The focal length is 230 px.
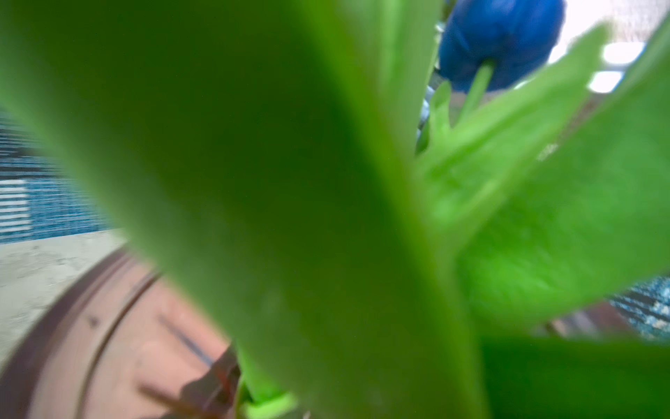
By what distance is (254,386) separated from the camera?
5.9 centimetres

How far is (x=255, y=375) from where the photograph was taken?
0.199 feet

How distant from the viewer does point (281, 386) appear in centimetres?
6.8

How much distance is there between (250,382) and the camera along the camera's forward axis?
0.199 feet

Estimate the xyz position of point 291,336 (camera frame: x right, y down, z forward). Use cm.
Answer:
(-0.9, 2.8, 5.5)

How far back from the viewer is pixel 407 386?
0.052m

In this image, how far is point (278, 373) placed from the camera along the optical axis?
70 millimetres

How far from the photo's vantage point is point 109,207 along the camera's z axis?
70mm

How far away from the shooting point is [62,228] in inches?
21.72

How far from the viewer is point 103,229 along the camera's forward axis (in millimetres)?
571
